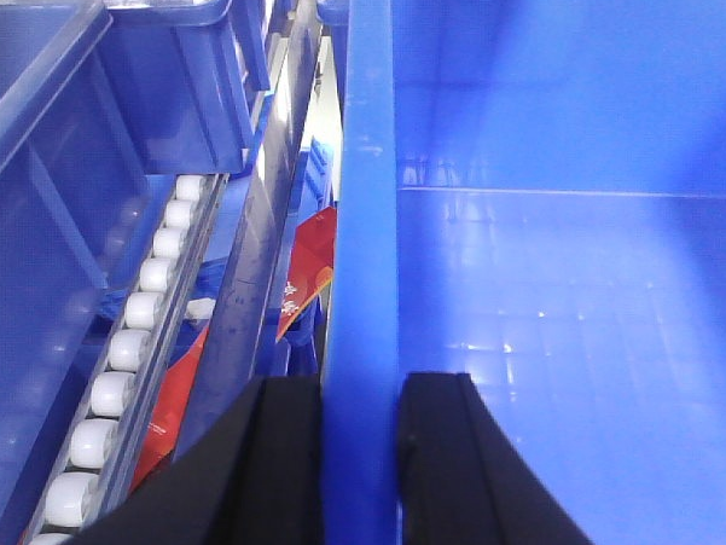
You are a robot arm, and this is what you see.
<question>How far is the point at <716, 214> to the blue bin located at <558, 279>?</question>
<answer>approx. 0.122 m</answer>
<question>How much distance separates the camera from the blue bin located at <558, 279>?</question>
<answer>approx. 0.323 m</answer>
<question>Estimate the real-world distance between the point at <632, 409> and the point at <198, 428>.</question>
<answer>approx. 0.243 m</answer>
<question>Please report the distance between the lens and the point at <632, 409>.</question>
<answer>approx. 0.290 m</answer>
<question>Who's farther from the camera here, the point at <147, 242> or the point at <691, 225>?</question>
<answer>the point at <147, 242></answer>
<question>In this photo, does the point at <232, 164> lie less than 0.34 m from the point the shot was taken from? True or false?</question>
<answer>false</answer>
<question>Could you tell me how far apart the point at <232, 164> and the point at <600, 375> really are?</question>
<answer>approx. 0.368 m</answer>
